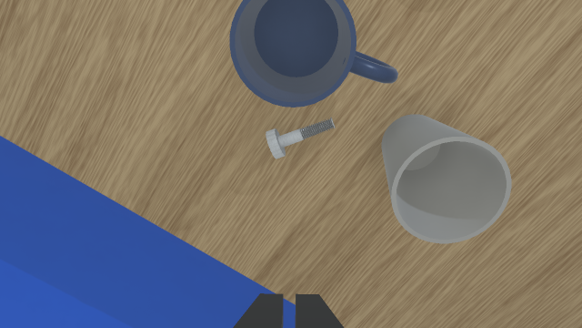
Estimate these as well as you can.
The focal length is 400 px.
For this image, determine the depth of the mug near column 298, row 50. I need it in centimeters.
31.1 cm
Of the point at column 45, row 276 and the point at column 185, row 154, which has the smaller depth?
the point at column 185, row 154
What's the depth to the bolt near column 295, row 137? I need it in centimeters.
32.3 cm
How far is the cup near column 443, row 179 away from the point at column 45, row 276? I need it in centimeters.
58.6 cm
Tell which is farther away: the point at column 549, row 243 or the cup near column 443, row 179.
the point at column 549, row 243
What distance is the point at column 516, row 42 from the camera at? I need it in centimeters.
30.8 cm
Give the depth of the point at column 523, row 39 relative to the camera. I need it in centimeters.
30.7 cm
Where along the depth axis is the point at column 77, row 167, counting from the camera? I need it in centimeters.
35.7 cm
